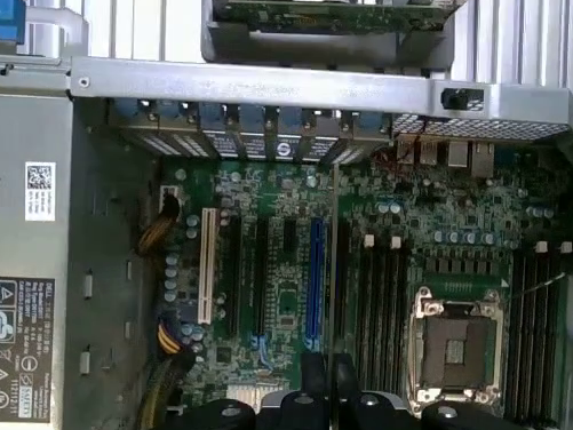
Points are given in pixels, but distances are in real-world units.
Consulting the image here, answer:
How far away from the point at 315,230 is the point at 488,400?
0.196m

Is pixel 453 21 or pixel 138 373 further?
pixel 453 21

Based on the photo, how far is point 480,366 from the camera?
35.2 cm

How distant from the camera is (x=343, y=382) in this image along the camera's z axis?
123 millimetres

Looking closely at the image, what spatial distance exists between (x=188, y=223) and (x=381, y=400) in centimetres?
25.4

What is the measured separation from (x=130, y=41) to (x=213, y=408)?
34.2 cm

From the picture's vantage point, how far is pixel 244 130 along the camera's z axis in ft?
0.796

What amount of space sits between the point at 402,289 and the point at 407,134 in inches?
4.67

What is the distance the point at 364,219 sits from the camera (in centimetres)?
35.2

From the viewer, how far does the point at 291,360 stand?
0.348 m

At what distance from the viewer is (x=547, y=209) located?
352 mm

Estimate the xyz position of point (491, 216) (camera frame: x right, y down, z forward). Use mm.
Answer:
(164, 2, 356)

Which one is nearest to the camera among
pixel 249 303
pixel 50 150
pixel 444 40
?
pixel 50 150

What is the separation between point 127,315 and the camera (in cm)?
28.8

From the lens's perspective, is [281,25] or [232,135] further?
[281,25]

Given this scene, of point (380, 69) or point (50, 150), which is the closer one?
point (50, 150)

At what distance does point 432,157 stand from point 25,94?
26.5 cm

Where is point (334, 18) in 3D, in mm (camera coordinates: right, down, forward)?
(34, -137, 317)

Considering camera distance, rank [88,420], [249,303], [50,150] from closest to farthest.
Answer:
[50,150]
[88,420]
[249,303]

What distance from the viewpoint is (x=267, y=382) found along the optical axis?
0.346 meters

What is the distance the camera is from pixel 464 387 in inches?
13.81

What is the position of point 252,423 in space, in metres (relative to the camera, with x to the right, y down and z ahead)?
(-0.008, 0.046, 0.098)

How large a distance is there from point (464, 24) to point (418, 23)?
9.0 cm
